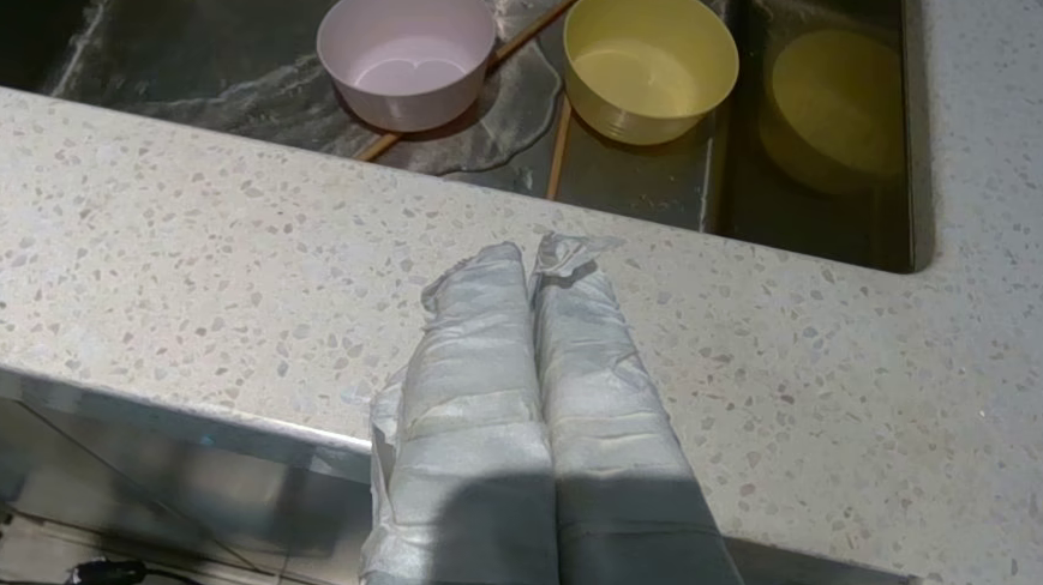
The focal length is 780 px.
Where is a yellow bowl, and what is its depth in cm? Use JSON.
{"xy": [649, 59], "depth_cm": 55.7}
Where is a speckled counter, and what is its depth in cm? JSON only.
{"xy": [40, 235], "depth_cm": 24.6}
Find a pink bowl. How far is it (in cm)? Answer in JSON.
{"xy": [406, 50], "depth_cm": 55.5}
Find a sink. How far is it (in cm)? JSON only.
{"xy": [217, 43], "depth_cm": 56.5}
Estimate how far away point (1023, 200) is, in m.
0.267
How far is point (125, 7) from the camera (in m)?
0.575
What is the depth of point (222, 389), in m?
0.228
